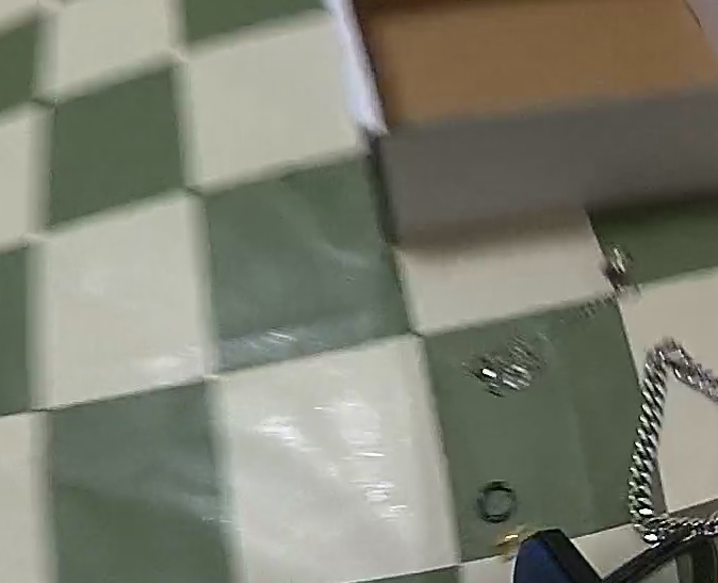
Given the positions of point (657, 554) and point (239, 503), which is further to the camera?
point (239, 503)

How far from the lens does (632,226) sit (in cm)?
23.8

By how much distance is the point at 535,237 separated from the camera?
0.789ft

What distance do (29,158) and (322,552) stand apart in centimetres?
22.7

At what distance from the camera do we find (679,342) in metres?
0.221

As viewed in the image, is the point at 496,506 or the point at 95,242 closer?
the point at 496,506

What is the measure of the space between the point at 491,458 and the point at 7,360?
0.650ft

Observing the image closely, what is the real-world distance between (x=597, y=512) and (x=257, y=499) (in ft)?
0.388

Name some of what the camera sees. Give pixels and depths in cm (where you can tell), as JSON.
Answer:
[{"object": "thick silver chain", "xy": [700, 451]}, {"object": "dark ring", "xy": [496, 502]}, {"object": "green-and-cream checkered table", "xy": [130, 365], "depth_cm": 24.0}]

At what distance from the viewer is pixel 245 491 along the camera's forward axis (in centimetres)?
21.8

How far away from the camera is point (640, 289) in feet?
0.752

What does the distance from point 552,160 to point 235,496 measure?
6.14 inches

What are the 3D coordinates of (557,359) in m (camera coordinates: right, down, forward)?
(0.071, 0.023, 0.224)

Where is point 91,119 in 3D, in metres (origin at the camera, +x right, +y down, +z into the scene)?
(-0.125, -0.085, 0.287)

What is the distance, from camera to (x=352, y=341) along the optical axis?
23.4cm

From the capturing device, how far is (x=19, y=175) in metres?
0.281

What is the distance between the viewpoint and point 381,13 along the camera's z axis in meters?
0.283

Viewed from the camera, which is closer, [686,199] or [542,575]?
[542,575]
